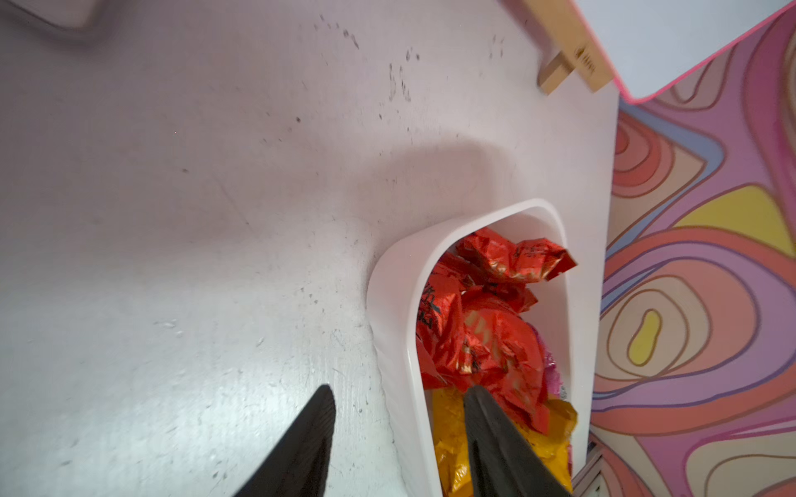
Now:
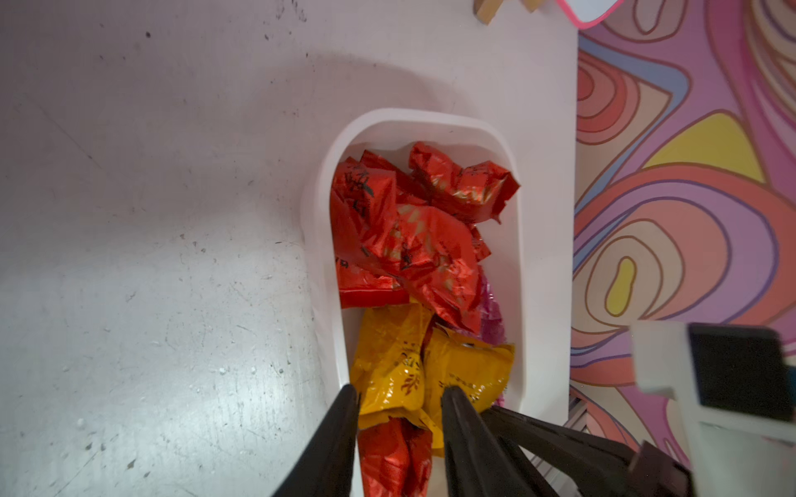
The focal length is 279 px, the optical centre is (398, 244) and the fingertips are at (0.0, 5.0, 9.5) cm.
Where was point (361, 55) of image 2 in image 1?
[448, 127]
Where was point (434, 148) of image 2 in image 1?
[492, 230]
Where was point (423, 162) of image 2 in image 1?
[481, 245]
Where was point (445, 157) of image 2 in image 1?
[503, 239]
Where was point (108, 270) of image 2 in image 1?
[247, 319]
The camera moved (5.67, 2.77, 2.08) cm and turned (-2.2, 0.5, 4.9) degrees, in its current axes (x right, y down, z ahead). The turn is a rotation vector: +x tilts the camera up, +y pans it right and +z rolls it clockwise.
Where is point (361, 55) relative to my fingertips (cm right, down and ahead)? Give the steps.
Match in image 1: (448, 127)
Lens distortion: small
Corrected for the turn = (448, 127) rotated by (2.2, -0.5, -4.9) degrees = (436, 111)
Parallax in x = 436 − 361 = 75 px
Pixels from centre = 436 − 398 = 38 px
Depth = (focal length × move right − pixels from centre × move ahead) / parallax = (279 × 5.67 − 38 × 2.08) / 75 = (1581.93 − 79.04) / 75 = 1502.89 / 75 = 20.0 cm
Right of the camera ≈ -2.7 cm
Down from the camera ≈ -12.8 cm
Offset = (right, down, depth) − fingertips = (-2.7, -12.8, 20.0) − (0.0, 5.0, 9.5) = (-2.7, -17.8, 10.5) cm
Between the fingers? no
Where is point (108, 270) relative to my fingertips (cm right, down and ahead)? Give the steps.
Match in image 1: (247, 319)
Lens distortion: small
Corrected for the turn = (247, 319) rotated by (2.2, -0.5, -4.9) degrees = (252, 321)
Parallax in x = 252 − 108 = 144 px
Pixels from centre = 252 − 398 = -146 px
Depth = (focal length × move right − pixels from centre × move ahead) / parallax = (279 × 5.67 − (-146) × 2.08) / 144 = (1581.93 − (-303.68)) / 144 = 1885.61 / 144 = 13.1 cm
Right of the camera = (x − centre x) × depth / focal length = (108 − 398) × 13.1 / 279 = -13.6 cm
Down from the camera = (y − centre y) × depth / focal length = (270 − 244) × 13.1 / 279 = 1.2 cm
Offset = (right, down, depth) − fingertips = (-13.6, 1.2, 13.1) − (0.0, 5.0, 9.5) = (-13.6, -3.8, 3.6) cm
Between the fingers? no
